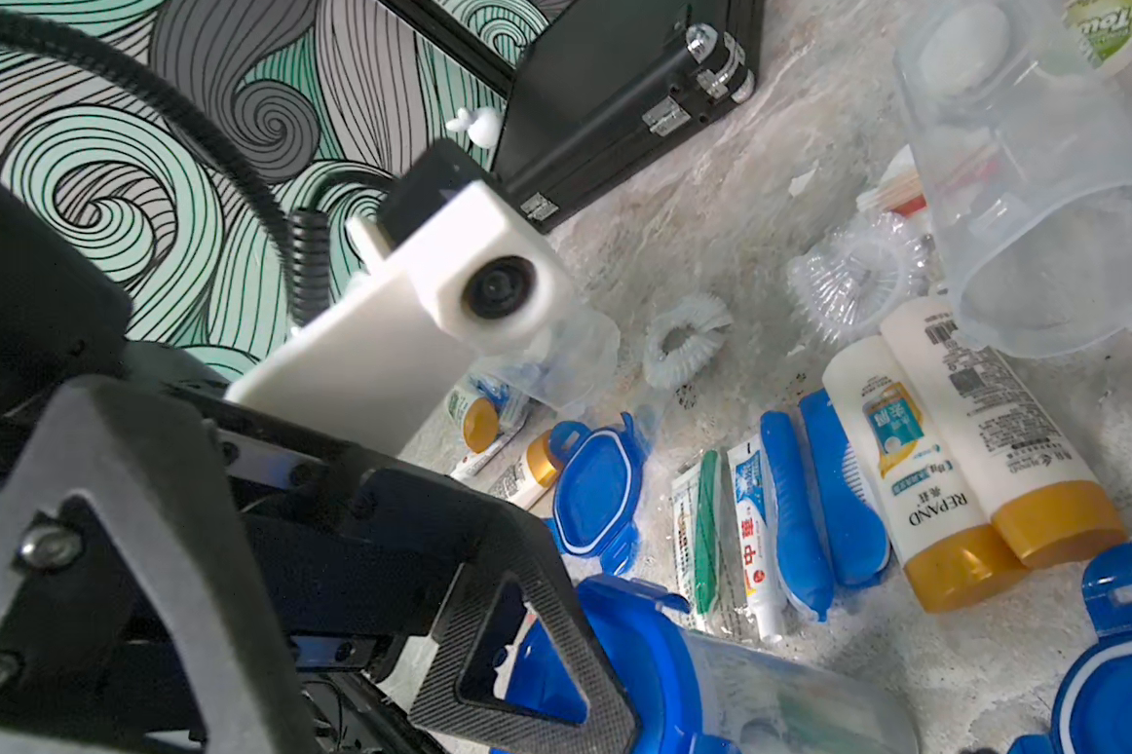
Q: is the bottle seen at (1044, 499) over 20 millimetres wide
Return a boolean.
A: true
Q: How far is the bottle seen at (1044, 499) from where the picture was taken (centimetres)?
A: Around 23.4 centimetres.
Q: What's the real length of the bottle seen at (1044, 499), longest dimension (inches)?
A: Best guess, 4.8 inches.
